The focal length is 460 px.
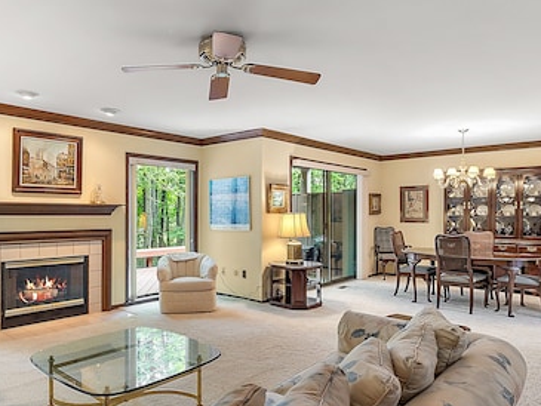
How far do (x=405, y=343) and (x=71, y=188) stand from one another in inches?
180

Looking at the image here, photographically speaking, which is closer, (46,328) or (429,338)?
(429,338)

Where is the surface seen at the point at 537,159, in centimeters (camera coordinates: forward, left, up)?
(769, -412, 67)

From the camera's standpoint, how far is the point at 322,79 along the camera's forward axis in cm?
401

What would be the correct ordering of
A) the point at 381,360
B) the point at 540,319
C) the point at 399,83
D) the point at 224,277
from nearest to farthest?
the point at 381,360, the point at 399,83, the point at 540,319, the point at 224,277

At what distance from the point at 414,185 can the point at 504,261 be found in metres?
3.23

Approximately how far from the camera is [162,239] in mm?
6794

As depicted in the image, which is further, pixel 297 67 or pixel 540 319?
pixel 540 319

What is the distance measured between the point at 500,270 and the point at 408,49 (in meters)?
4.21

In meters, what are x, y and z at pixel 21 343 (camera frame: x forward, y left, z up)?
(4.05, 2.35, -1.32)

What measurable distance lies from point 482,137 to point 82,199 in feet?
18.7

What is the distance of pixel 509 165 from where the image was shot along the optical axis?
25.9ft

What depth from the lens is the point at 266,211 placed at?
6.29 meters

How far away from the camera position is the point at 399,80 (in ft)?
13.4

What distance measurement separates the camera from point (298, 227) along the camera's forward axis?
6129 mm

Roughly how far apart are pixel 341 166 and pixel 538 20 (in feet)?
17.1

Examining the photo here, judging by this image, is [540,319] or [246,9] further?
[540,319]

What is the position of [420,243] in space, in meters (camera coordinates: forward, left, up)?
(8.86, -2.74, -0.77)

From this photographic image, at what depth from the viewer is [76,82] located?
3.89m

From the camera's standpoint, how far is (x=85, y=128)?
5.38m

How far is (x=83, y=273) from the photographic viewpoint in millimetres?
5312

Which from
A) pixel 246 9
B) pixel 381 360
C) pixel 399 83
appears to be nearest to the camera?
pixel 381 360

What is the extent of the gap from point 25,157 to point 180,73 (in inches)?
91.0
